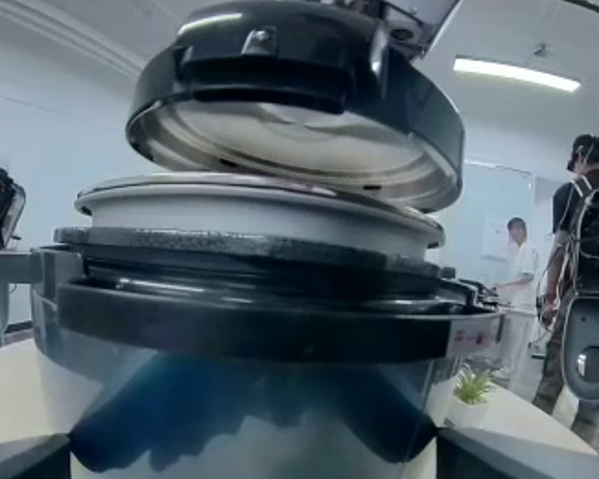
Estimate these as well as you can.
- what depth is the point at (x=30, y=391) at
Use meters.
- 0.243 m
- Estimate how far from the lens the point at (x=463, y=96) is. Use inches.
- 143.4 in
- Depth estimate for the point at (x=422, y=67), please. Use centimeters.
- 377.4 cm
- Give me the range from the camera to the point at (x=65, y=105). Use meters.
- 2.356 m
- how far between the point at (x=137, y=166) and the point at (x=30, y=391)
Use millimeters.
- 3784 mm
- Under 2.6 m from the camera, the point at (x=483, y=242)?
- no
